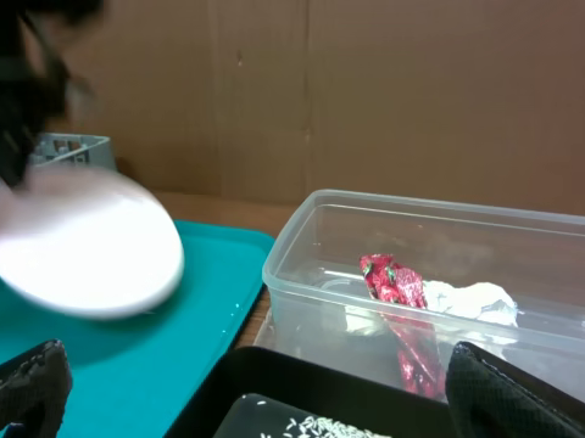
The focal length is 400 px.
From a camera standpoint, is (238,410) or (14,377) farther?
(238,410)

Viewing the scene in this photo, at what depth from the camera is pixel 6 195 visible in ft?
1.172

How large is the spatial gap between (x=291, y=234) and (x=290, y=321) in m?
0.086

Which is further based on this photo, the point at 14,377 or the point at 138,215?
the point at 138,215

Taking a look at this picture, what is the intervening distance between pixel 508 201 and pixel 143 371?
516mm

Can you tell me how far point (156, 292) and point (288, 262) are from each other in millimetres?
127

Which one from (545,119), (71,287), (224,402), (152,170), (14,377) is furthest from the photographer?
(152,170)

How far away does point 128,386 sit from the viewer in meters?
0.310

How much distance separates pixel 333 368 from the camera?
0.925 feet

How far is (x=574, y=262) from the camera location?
1.283 ft

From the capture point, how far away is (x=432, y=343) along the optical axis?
0.259 m

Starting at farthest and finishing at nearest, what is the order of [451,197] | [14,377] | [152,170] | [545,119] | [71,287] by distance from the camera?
[152,170] → [451,197] → [545,119] → [71,287] → [14,377]

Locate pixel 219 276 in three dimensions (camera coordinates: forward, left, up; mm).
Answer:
(454, 85, -67)

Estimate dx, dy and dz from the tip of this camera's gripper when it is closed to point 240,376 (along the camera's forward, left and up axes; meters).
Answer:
(0.207, 0.031, -0.087)

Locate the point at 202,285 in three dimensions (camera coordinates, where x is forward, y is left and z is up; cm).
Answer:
(43.8, 10.1, -7.5)

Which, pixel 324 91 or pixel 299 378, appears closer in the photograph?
pixel 299 378

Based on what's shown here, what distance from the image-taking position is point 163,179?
2.304 feet

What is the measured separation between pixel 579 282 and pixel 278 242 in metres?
0.294

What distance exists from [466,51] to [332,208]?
27.5 centimetres

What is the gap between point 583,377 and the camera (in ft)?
0.790

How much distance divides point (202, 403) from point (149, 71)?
1.757ft

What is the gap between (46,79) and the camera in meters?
0.319

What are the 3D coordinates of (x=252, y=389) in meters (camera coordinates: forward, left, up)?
(0.307, 0.031, -0.134)

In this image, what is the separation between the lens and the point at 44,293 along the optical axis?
304 mm

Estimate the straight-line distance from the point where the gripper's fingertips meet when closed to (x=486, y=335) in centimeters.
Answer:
19.7

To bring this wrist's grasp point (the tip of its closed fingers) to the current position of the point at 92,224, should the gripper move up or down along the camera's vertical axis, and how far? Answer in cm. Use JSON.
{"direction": "up", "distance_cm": 2.9}

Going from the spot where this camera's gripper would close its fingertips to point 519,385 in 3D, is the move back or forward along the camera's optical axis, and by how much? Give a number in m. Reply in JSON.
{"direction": "back", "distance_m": 0.020}
